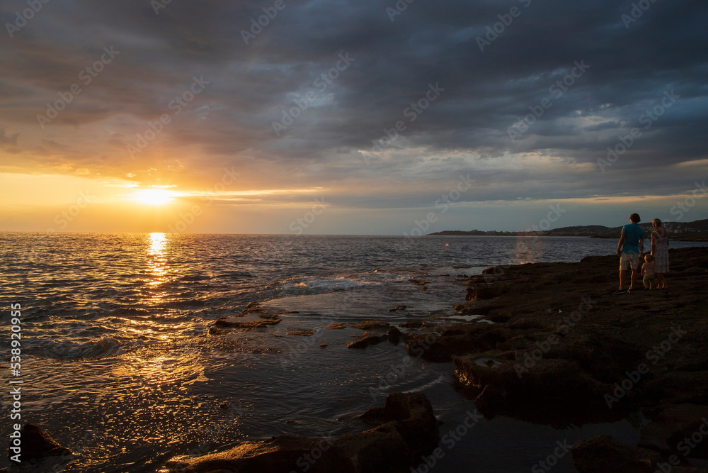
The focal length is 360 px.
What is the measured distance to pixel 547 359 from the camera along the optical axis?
6.86 m

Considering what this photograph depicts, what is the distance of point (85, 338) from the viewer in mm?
11734

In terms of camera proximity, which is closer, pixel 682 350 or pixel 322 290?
pixel 682 350

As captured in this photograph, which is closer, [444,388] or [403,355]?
[444,388]

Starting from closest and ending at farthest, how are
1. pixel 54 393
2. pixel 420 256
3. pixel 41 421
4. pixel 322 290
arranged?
pixel 41 421 → pixel 54 393 → pixel 322 290 → pixel 420 256

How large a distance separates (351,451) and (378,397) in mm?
2505

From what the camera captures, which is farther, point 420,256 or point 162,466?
point 420,256

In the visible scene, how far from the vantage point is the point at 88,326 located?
13328mm

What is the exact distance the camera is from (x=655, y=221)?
1246cm

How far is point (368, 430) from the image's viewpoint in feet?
16.4

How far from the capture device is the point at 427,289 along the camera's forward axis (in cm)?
2205

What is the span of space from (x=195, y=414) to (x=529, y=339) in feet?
23.8

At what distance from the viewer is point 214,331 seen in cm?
1222

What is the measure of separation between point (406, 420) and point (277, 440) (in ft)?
6.10

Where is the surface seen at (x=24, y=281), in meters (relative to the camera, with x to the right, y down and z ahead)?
(-21.79, 2.95, 23.94)

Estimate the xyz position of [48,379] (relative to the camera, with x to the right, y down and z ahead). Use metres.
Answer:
(-6.85, 3.21, 8.12)

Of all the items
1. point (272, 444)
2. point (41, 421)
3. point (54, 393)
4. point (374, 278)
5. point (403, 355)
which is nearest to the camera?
point (272, 444)

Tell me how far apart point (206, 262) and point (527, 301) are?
123 ft

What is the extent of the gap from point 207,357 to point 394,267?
2956 centimetres

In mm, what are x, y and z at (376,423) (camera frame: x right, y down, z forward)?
(363, 3034, 5898)

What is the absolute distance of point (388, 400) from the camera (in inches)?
235

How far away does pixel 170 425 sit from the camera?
5.97 meters

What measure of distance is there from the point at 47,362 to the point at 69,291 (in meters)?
13.9
